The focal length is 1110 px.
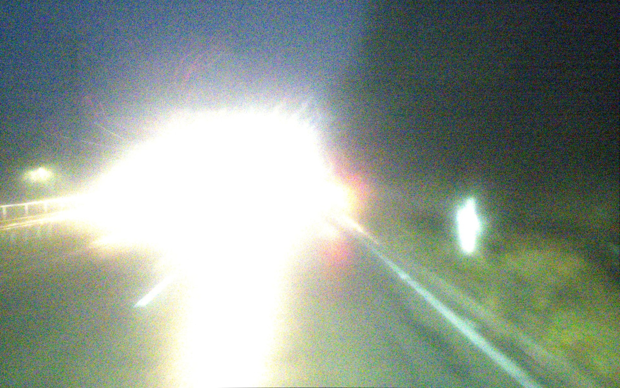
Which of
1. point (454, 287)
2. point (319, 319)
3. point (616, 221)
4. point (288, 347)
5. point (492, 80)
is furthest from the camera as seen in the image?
point (492, 80)

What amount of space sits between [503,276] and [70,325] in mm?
5182

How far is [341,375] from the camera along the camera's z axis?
835 cm

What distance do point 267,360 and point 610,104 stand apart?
19.3 m

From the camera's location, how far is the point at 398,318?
459 inches

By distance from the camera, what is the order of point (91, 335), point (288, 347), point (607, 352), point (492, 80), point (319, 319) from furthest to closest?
point (492, 80) → point (319, 319) → point (91, 335) → point (288, 347) → point (607, 352)

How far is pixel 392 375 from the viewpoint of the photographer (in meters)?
8.40

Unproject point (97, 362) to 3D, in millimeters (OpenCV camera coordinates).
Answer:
(-1674, 1364, 8792)

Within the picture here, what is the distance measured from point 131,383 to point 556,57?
22544 millimetres

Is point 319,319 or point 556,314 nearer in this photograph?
point 556,314

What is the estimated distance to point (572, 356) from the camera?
849 centimetres

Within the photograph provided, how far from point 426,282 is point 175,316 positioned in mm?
4909

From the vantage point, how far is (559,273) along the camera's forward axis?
12.6 meters

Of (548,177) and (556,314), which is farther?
(548,177)

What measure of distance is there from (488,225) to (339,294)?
388 centimetres

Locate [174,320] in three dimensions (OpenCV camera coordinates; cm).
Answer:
(-136, 132, 1122)

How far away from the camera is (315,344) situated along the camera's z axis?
9.86 meters

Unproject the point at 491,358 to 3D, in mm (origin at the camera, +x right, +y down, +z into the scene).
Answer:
(1528, 1395, 9224)

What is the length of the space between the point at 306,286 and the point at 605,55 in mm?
13656

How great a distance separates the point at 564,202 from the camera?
27723 millimetres

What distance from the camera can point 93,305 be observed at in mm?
12846

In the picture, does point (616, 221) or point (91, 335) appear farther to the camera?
point (616, 221)

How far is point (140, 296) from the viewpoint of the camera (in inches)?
534
